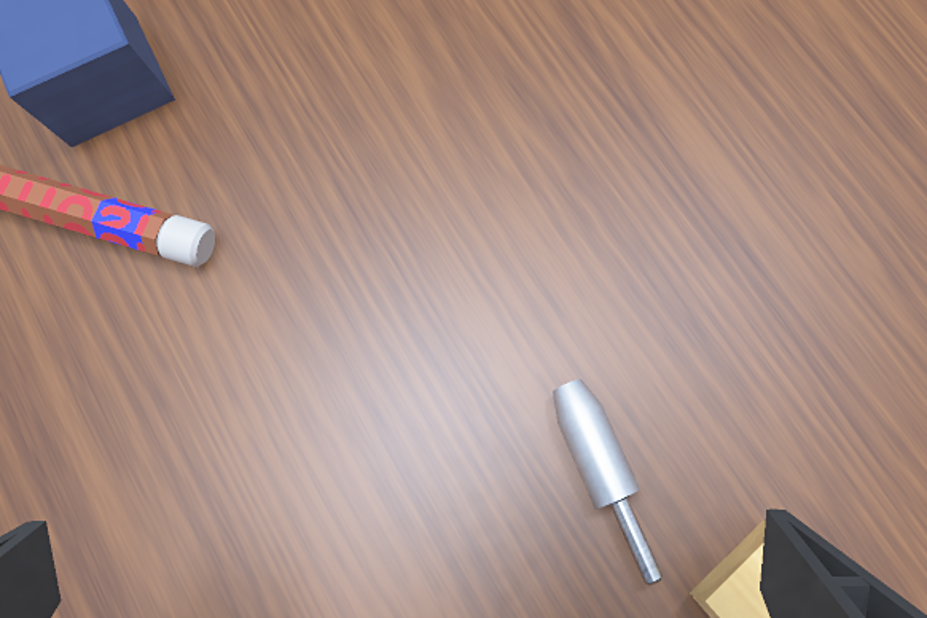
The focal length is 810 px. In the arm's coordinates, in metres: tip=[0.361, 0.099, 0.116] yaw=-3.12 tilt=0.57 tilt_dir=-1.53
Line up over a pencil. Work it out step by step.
Pencil: at (105, 217)
Spot straight below the gripper: (451, 535)
Error right in the picture ≈ -0.078 m
Error up in the picture ≈ 0.071 m
Picture right, in the arm's axes = (cos(yaw), sin(yaw)) = (cos(-3.12), sin(-3.12)) = (-1.000, -0.022)
Picture up, in the arm's axes = (-sin(yaw), cos(yaw)) = (0.022, -1.000)
Move = error right × picture right + error up × picture up = -0.078 × (-1.000, -0.022) + 0.071 × (0.022, -1.000) = (0.080, -0.069) m
Target = tip + move = (0.361, 0.099) + (0.080, -0.069) = (0.441, 0.030) m
Distance to move = √(0.080² + (-0.069)²) = 0.106 m
Already lined up (within 0.02 m)? 0.106 ≥ 0.02, so no
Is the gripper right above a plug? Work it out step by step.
Plug: at (602, 465)
Spot straight below the gripper: (451, 535)
Error right in the picture ≈ 0.032 m
Error up in the picture ≈ 0.014 m
Picture right, in the arm's axes = (cos(yaw), sin(yaw)) = (cos(-3.12), sin(-3.12)) = (-1.000, -0.022)
Picture up, in the arm's axes = (-sin(yaw), cos(yaw)) = (0.022, -1.000)
Move = error right × picture right + error up × picture up = 0.032 × (-1.000, -0.022) + 0.014 × (0.022, -1.000) = (-0.032, -0.015) m
Target = tip + move = (0.361, 0.099) + (-0.032, -0.015) = (0.329, 0.084) m
Distance to move = √((-0.032)² + (-0.015)²) = 0.035 m
Lined up (within 0.02 m)? 0.035 ≥ 0.02, so no
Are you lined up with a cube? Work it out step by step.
Cube: at (77, 53)
Spot straight below the gripper: (451, 535)
Error right in the picture ≈ -0.081 m
Error up in the picture ≈ 0.103 m
Picture right, in the arm's axes = (cos(yaw), sin(yaw)) = (cos(-3.12), sin(-3.12)) = (-1.000, -0.022)
Picture up, in the arm's axes = (-sin(yaw), cos(yaw)) = (0.022, -1.000)
Move = error right × picture right + error up × picture up = -0.081 × (-1.000, -0.022) + 0.103 × (0.022, -1.000) = (0.083, -0.101) m
Target = tip + move = (0.361, 0.099) + (0.083, -0.101) = (0.444, -0.002) m
Distance to move = √(0.083² + (-0.101)²) = 0.131 m
Lined up (within 0.02 m)? 0.131 ≥ 0.02, so no
